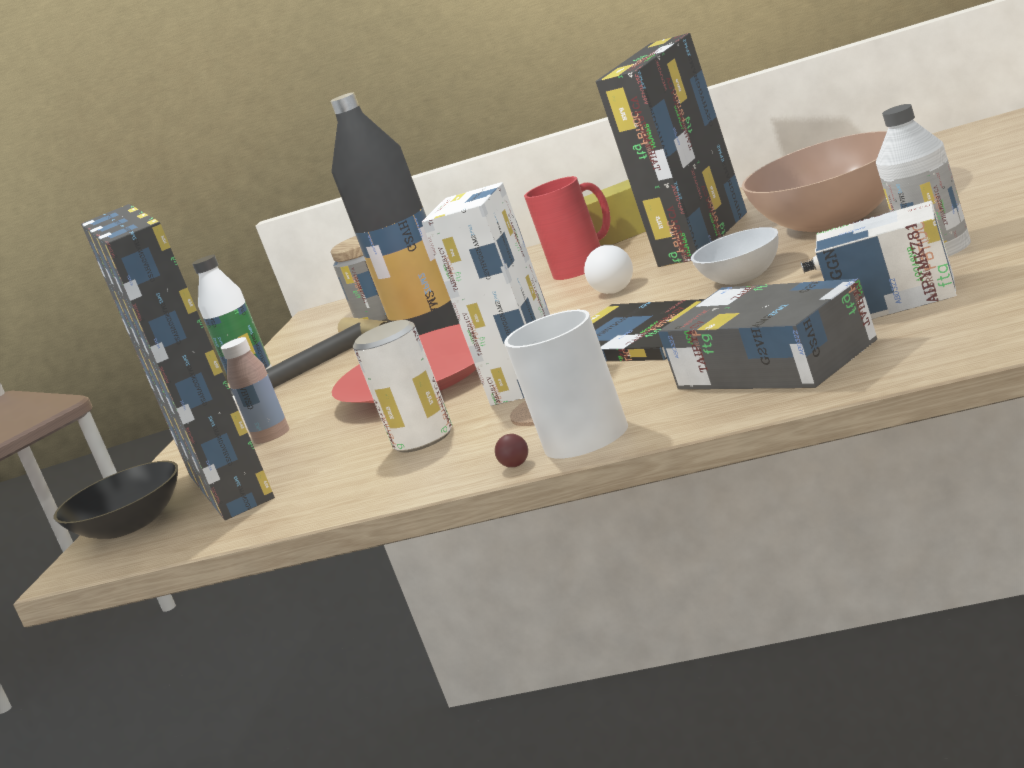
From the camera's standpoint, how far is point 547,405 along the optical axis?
1.69 meters

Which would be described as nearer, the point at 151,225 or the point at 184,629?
the point at 151,225

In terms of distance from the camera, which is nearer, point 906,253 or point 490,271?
point 906,253

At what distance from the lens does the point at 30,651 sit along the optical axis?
146.86 inches

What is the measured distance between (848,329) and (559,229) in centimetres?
66.2

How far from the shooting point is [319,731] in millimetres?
2929

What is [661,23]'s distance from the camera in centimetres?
453.9

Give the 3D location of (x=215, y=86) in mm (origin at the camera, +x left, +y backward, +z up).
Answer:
(748, -4668, 750)

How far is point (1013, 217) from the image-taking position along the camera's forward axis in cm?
191.8

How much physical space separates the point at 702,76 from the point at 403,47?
8.033ft

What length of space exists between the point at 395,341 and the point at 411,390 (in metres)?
0.05

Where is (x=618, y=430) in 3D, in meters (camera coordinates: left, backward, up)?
(-0.098, -1.709, -0.043)

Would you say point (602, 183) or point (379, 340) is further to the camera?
point (602, 183)

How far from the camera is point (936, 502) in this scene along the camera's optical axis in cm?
254.5

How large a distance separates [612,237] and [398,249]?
1.066ft

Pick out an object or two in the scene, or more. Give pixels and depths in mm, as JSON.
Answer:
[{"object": "bottle", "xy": [254, 392], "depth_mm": 2073}, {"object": "ball", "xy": [511, 450], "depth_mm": 1712}]

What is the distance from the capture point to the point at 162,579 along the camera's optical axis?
1.81 m

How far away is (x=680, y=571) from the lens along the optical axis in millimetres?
2674
